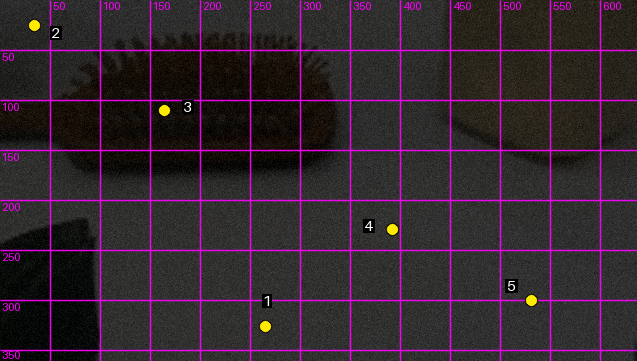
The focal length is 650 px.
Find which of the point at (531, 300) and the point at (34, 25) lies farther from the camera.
point at (34, 25)
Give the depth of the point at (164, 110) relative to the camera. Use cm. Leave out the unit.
29.1
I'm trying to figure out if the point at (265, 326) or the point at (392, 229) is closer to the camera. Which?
point at (265, 326)
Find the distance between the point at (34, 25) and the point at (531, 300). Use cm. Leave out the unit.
38.2
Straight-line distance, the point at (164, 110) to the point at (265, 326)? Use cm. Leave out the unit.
12.3
